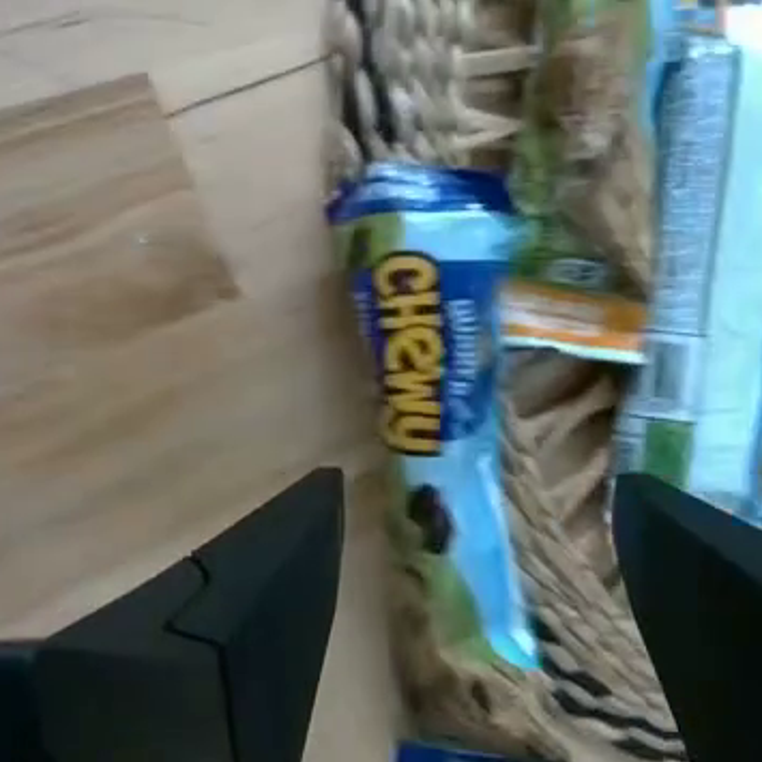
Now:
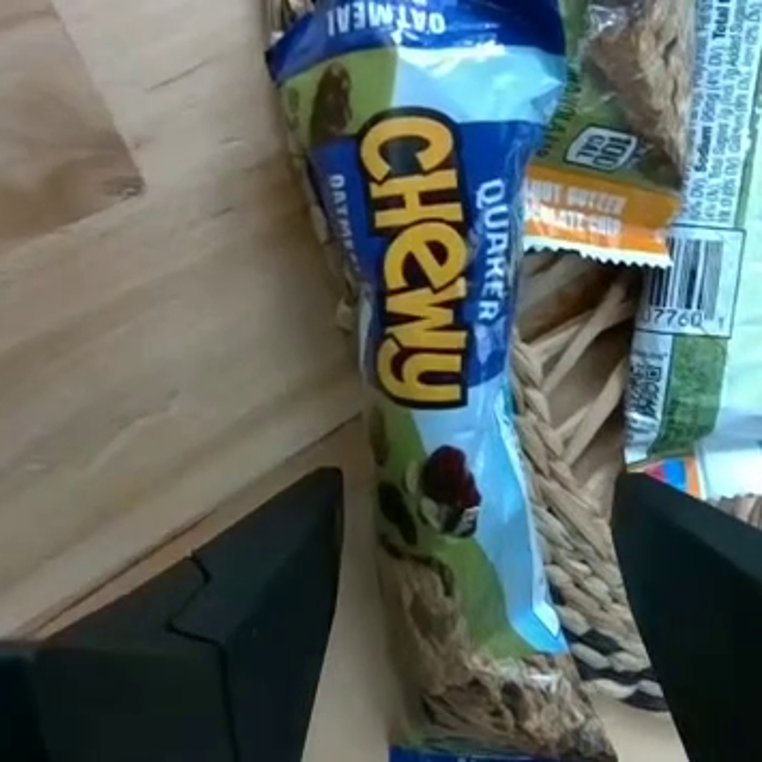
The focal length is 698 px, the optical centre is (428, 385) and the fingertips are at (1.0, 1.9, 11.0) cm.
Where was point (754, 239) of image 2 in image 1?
[715, 343]
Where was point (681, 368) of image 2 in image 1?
[655, 446]
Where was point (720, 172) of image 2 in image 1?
[684, 290]
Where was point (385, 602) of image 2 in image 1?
[389, 629]
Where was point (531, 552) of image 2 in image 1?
[508, 582]
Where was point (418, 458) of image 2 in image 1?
[405, 491]
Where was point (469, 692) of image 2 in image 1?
[443, 683]
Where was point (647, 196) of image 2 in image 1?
[616, 308]
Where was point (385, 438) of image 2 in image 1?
[388, 480]
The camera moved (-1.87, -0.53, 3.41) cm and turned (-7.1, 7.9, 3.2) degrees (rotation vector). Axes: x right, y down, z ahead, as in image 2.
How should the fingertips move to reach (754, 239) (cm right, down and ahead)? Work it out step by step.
Match in image 1: (715, 343)
Lens distortion: small
Without the rotation = (715, 343) rotated by (7.1, -7.9, -3.2) degrees = (606, 246)
Disparity in x = 606 - 754 = -148 px
Pixels from centre = 606 - 428 = 178 px
Depth = (focal length * move right - pixels from centre * move ahead) / disparity = (698 * (-1.87) - 178 * 3.41) / (-148) = (-1305.26 - 606.98) / (-148) = -1912.24 / (-148) = 12.9 cm
Right of the camera = (x - centre x) * depth / focal length = (754 - 428) * 12.9 / 698 = 6.0 cm
Down from the camera = (y - centre y) * depth / focal length = (239 - 385) * 12.9 / 698 = -2.7 cm
From the fingertips = (right, down, depth) - fingertips = (6.0, -2.7, 12.9) - (1.0, 1.9, 11.0) = (5.0, -4.6, 1.9) cm
Between the fingers? no
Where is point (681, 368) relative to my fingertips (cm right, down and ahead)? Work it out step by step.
Match in image 1: (655, 446)
Lens distortion: small
Without the rotation = (655, 446) rotated by (7.1, -7.9, -3.2) degrees = (553, 349)
Disparity in x = 553 - 681 = -128 px
Pixels from centre = 553 - 428 = 125 px
Depth = (focal length * move right - pixels from centre * move ahead) / disparity = (698 * (-1.87) - 125 * 3.41) / (-128) = (-1305.26 - 426.25) / (-128) = -1731.51 / (-128) = 13.5 cm
Right of the camera = (x - centre x) * depth / focal length = (681 - 428) * 13.5 / 698 = 4.9 cm
Down from the camera = (y - centre y) * depth / focal length = (368 - 385) * 13.5 / 698 = -0.3 cm
From the fingertips = (right, down, depth) - fingertips = (4.9, -0.3, 13.5) - (1.0, 1.9, 11.0) = (3.9, -2.2, 2.5) cm
Between the fingers? no
